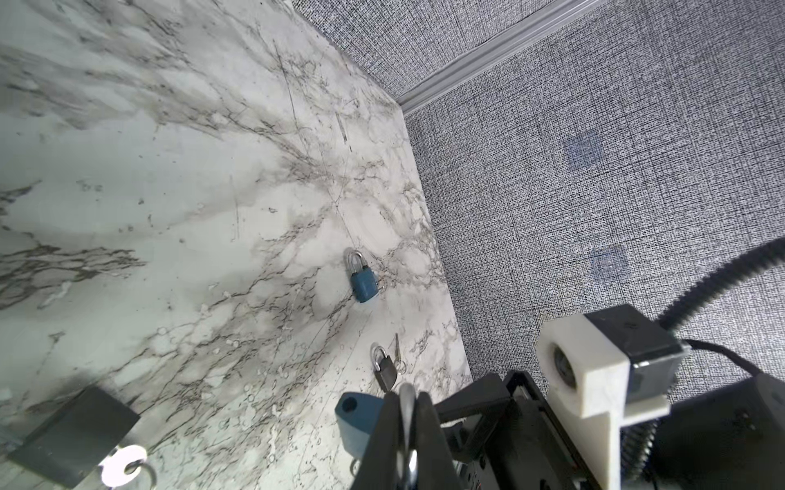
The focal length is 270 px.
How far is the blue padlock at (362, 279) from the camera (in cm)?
33.2
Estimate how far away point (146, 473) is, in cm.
15.3
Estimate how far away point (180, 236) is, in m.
0.195
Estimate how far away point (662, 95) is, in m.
0.529
